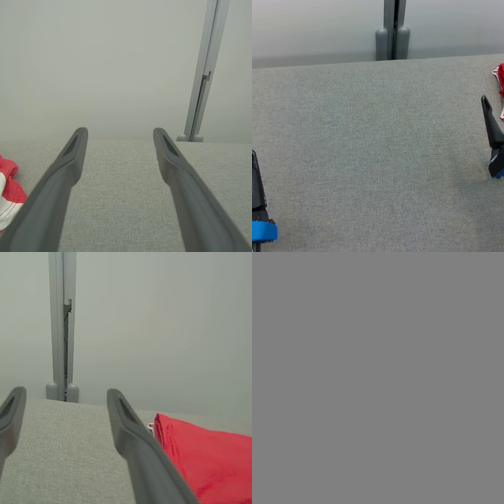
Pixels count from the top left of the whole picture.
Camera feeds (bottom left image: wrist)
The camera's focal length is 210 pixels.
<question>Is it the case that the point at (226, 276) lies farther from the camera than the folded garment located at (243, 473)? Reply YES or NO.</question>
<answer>YES.</answer>
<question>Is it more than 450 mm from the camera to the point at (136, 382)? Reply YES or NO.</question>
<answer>YES.</answer>
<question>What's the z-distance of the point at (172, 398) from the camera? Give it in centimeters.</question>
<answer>69</answer>
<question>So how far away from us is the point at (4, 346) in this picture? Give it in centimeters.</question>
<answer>57</answer>
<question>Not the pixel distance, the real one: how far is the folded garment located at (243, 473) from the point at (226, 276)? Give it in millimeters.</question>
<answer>454</answer>
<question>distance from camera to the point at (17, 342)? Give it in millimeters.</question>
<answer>567</answer>
